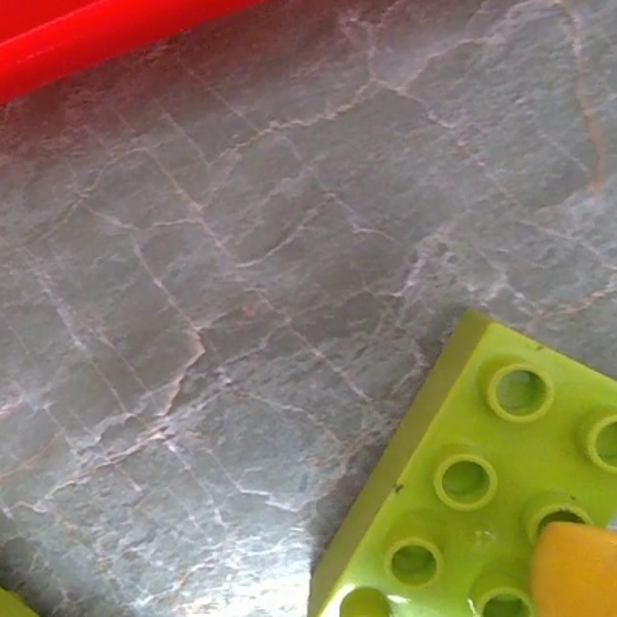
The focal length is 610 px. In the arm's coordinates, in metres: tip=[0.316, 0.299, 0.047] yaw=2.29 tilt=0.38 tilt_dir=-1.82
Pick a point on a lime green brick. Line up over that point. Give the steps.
Lime green brick: pixel (473, 499)
Where the gripper would land: (266, 476)
Offset right in the image ≈ 0.037 m
Offset up in the image ≈ 0.006 m (measured in the arm's xy plane; from this camera angle, the point appears below the landing spot)
Image right, in the arm's axes = (cos(yaw), sin(yaw)) = (cos(2.29), sin(2.29)) = (-0.659, 0.752)
Image up, in the arm's axes = (-sin(yaw), cos(yaw)) = (-0.752, -0.659)
Move = offset right × image right + offset up × image up = 0.037 × (-0.659, 0.752) + 0.006 × (-0.752, -0.659) = (-0.029, 0.024) m
New position = tip + move = (0.316, 0.299) + (-0.029, 0.024) = (0.287, 0.323) m
Length of the move = √((-0.029)² + 0.024²) = 0.038 m
Lined up before moving (within 0.02 m)? 0.038 ≥ 0.02, so no
